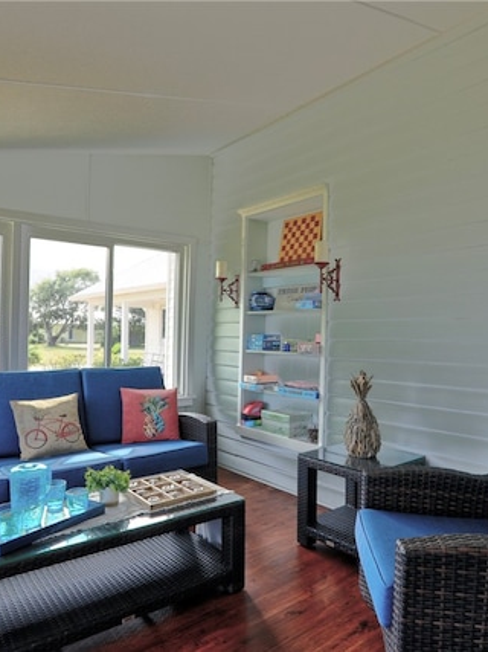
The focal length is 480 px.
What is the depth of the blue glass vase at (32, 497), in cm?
195.2
